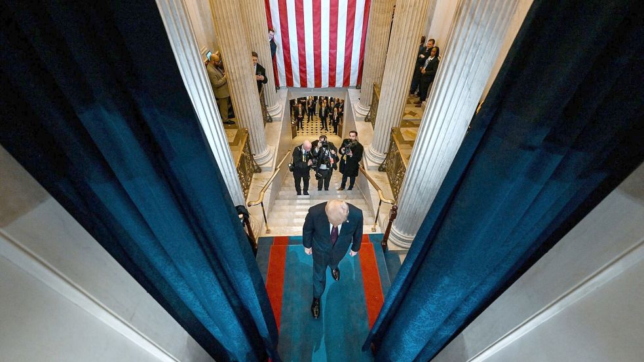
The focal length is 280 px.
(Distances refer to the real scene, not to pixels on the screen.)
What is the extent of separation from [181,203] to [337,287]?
2.66m

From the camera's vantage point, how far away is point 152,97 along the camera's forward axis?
3.07 ft

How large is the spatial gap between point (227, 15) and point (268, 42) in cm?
225

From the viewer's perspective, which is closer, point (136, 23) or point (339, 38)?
point (136, 23)

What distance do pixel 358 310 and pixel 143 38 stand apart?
3.24m

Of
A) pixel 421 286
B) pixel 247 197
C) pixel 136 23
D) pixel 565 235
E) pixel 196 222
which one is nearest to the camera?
pixel 136 23

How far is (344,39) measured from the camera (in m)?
7.15

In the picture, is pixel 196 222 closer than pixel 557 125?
No

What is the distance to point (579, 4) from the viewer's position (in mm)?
808

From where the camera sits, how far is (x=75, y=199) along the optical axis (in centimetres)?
97

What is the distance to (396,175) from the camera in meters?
5.39

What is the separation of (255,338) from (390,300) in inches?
46.6

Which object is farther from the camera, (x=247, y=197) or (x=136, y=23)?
(x=247, y=197)

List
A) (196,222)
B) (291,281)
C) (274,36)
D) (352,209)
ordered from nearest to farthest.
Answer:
(196,222) → (352,209) → (291,281) → (274,36)

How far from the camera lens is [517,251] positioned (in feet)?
4.02

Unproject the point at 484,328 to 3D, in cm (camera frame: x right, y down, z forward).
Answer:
(88, 80, 150)

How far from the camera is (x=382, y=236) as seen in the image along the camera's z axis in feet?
14.5

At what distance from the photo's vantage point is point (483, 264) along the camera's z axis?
1320 mm

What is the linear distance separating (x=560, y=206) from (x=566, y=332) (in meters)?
0.47

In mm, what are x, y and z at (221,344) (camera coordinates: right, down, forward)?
(-775, 1259, 2141)

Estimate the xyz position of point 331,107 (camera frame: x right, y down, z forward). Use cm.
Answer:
(42, -338, 1284)

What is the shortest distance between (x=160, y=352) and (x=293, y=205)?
4567 mm

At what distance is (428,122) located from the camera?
3010mm
